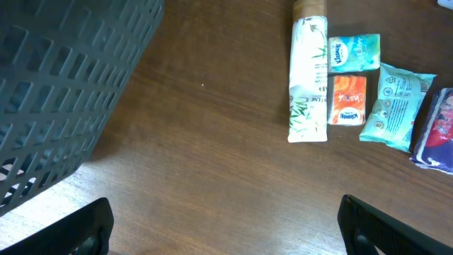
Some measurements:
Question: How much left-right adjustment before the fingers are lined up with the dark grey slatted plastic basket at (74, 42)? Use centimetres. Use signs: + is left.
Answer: 13.3

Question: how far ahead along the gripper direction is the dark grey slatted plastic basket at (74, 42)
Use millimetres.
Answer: 140

